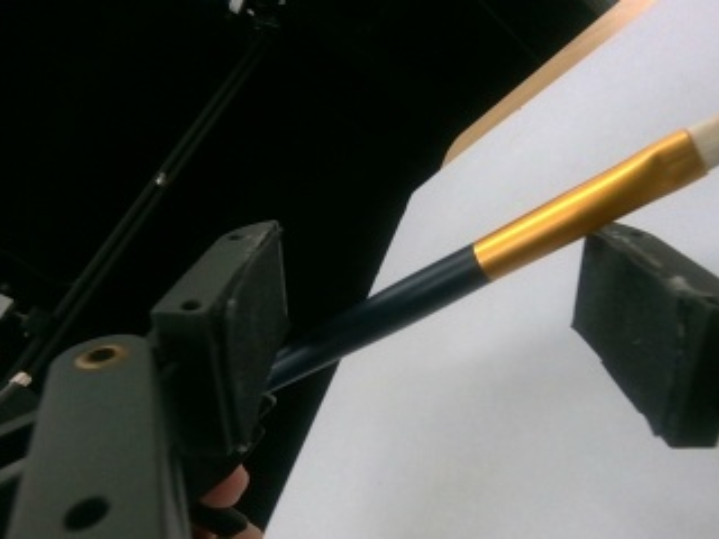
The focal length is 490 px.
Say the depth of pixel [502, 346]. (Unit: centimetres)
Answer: 28.1
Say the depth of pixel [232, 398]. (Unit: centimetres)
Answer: 8.1
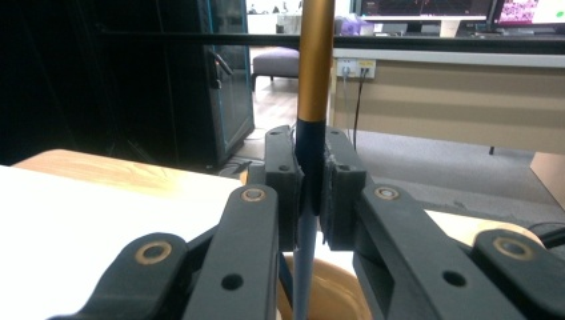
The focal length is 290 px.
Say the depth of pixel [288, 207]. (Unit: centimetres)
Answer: 8.6
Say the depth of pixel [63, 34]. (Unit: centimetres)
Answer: 115.8
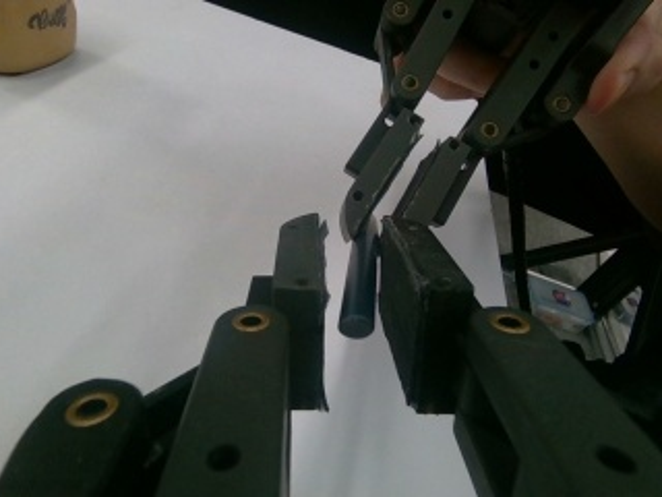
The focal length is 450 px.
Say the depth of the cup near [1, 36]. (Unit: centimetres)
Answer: 25.0
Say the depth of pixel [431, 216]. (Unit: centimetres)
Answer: 12.9
